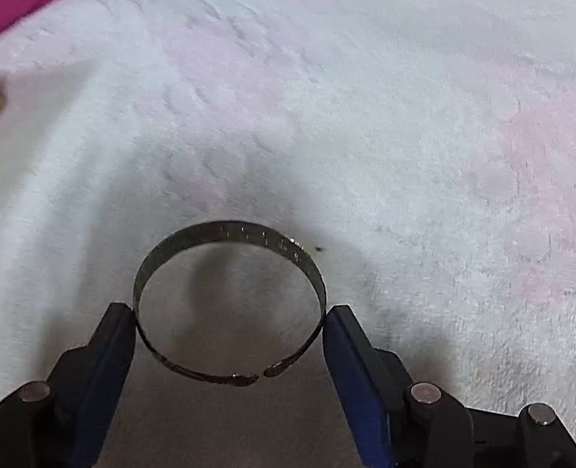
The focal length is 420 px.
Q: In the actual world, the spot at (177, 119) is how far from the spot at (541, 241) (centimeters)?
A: 16.4
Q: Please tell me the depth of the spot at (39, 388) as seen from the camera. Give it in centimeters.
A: 7.2
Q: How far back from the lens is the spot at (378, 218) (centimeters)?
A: 15.1
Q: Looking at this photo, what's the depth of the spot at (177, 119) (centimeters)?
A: 18.3
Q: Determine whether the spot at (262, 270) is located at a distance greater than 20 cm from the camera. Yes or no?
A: no
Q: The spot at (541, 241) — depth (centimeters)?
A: 13.6
